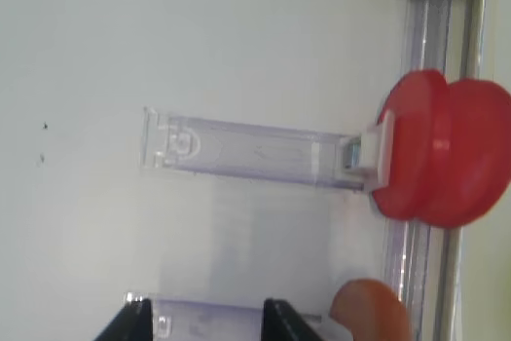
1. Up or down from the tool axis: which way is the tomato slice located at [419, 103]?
up
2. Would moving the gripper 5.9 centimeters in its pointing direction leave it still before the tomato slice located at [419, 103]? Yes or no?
yes
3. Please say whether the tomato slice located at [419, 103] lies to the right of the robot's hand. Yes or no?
yes
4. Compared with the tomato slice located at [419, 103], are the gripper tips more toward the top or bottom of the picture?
bottom
